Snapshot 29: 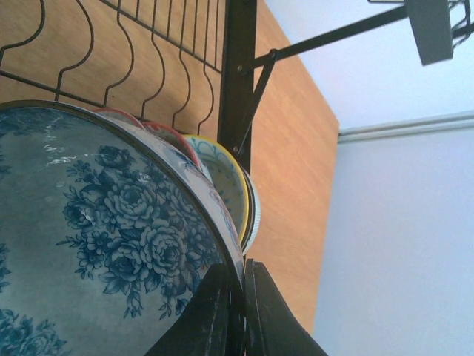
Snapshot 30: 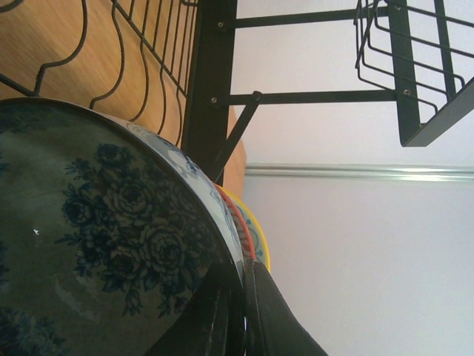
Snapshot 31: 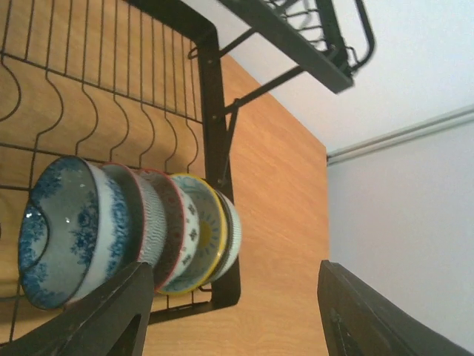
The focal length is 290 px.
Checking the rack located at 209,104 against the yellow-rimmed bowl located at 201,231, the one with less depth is the yellow-rimmed bowl.
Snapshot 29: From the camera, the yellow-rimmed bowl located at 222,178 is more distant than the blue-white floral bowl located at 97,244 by 3.8 inches.
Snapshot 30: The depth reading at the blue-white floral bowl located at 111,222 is 4.9 inches.
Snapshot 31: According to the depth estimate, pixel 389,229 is 25.5 inches from the camera.
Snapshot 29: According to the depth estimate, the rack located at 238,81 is 13.2 inches from the camera.
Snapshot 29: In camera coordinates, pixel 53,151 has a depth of 4.3 inches.
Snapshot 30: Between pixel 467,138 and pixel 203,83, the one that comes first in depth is pixel 203,83.
